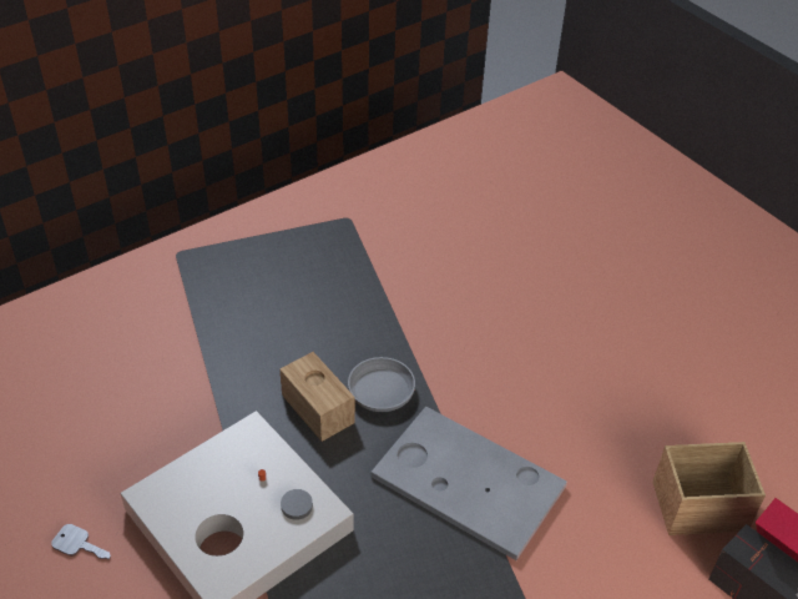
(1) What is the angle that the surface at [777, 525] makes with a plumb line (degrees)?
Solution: 61 deg
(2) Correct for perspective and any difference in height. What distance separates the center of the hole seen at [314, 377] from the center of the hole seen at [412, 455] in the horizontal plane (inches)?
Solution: 4.7 inches
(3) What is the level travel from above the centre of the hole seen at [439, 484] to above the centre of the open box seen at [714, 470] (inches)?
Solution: 9.7 inches
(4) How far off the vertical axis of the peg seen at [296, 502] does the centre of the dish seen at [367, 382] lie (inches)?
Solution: 6.9 inches
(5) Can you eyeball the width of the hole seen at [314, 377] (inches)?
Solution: 0.8 inches
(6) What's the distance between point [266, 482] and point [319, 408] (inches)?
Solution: 3.6 inches
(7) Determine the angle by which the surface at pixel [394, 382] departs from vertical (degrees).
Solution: 90 deg
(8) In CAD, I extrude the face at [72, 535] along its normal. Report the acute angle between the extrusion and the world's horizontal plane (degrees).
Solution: 90 deg
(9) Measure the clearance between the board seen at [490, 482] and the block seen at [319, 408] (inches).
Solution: 2.0 inches
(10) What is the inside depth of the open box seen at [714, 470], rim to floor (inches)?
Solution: 2.2 inches
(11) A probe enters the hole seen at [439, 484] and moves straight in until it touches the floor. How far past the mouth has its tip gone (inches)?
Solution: 0.2 inches
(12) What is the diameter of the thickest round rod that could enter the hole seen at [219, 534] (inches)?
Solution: 1.7 inches
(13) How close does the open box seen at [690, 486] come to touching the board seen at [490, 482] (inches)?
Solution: 3.3 inches
